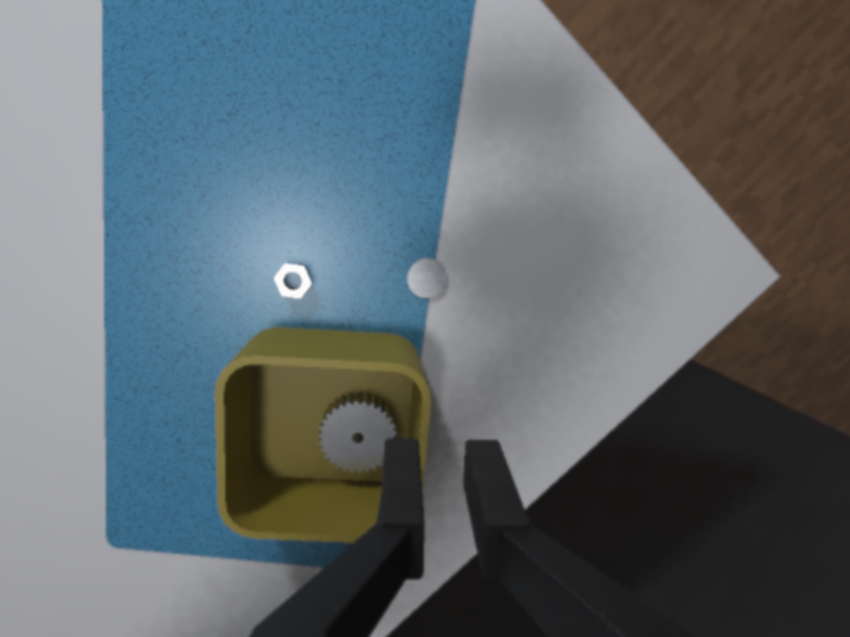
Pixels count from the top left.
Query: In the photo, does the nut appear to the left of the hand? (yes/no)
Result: Yes
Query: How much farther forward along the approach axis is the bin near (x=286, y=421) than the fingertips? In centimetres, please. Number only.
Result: 21.4
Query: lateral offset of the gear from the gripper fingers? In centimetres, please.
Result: left by 3.7
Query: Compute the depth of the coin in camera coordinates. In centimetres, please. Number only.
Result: 33.5
